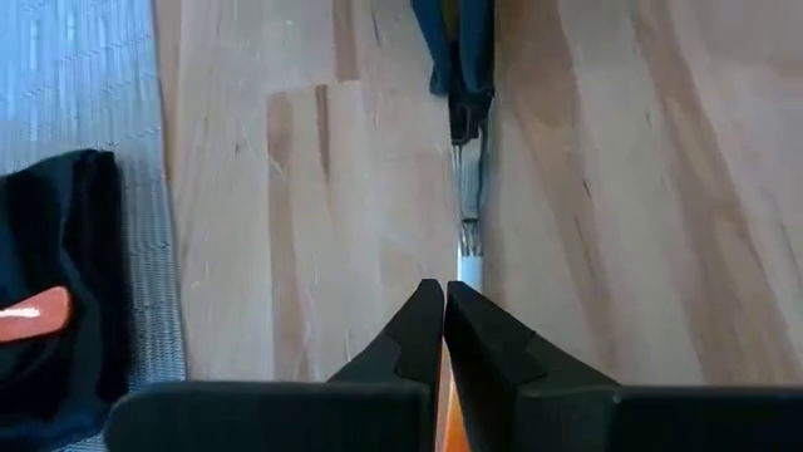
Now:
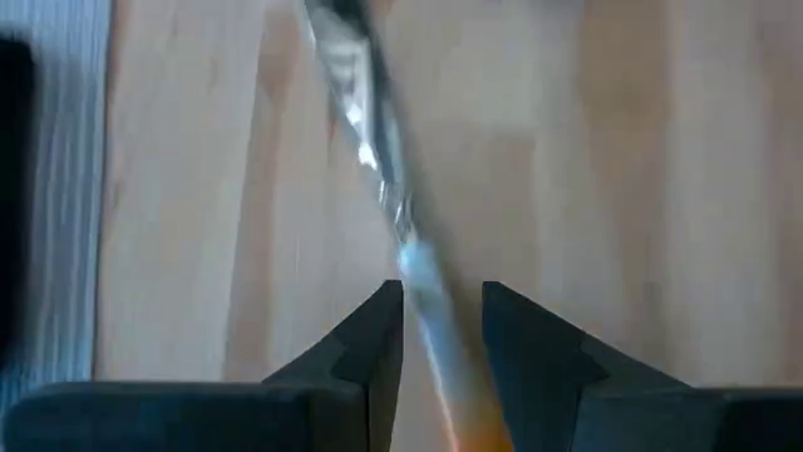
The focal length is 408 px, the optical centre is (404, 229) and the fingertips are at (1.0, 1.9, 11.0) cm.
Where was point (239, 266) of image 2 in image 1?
[275, 286]
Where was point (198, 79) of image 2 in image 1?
[228, 157]
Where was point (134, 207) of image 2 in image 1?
[198, 260]
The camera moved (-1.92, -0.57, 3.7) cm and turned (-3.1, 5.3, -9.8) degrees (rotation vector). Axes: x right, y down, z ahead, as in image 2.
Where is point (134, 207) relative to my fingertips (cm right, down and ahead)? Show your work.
Same point in image 1: (198, 260)
Lens distortion: small
With the camera's turn undone = (198, 260) rotated by (3.1, -5.3, 9.8) degrees = (148, 198)
Parallax in x = 148 - 134 = 14 px
Pixels from centre = 148 - 404 = -256 px
Depth = (focal length × move right - pixels from centre × move ahead) / parallax = (408 × (-1.92) - (-256) × 3.7) / 14 = (-783.36 - (-947.2)) / 14 = 163.84 / 14 = 11.7 cm
Right of the camera = (x - centre x) × depth / focal length = (134 - 404) × 11.7 / 408 = -7.7 cm
Down from the camera = (y - centre y) × depth / focal length = (207 - 229) × 11.7 / 408 = -0.6 cm
Offset = (right, down, depth) - fingertips = (-7.7, -0.6, 11.7) - (1.0, 1.9, 11.0) = (-8.7, -2.5, 0.7) cm
Between the fingers? no
